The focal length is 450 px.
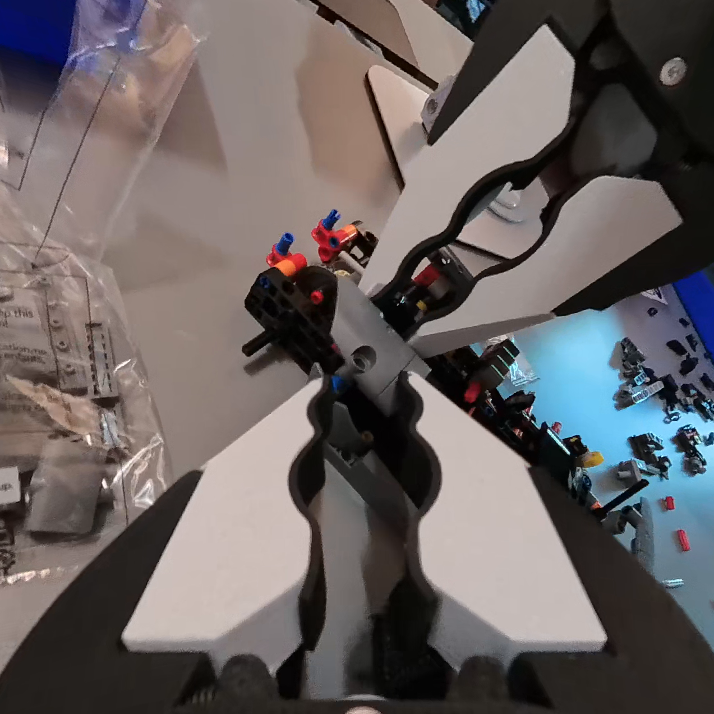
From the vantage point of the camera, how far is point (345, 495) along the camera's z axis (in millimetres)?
178

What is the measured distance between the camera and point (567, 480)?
7.76 inches

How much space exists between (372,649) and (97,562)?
0.118 metres

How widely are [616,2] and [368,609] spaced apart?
195mm

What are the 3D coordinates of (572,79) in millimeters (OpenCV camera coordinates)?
(59, -73, 136)

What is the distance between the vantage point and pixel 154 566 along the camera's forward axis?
0.227 feet

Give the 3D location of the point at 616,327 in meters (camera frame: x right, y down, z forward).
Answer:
(0.254, -0.023, 0.448)

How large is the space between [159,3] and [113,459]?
131 mm

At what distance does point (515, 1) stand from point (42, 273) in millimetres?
160

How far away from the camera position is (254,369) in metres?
0.186

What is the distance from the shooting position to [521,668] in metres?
0.055

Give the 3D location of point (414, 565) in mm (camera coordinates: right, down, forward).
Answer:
(9, 34, 69)

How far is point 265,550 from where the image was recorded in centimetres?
7.2

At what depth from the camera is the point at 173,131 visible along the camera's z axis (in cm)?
22.9

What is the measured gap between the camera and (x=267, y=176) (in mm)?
254

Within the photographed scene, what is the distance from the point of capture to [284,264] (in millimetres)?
193
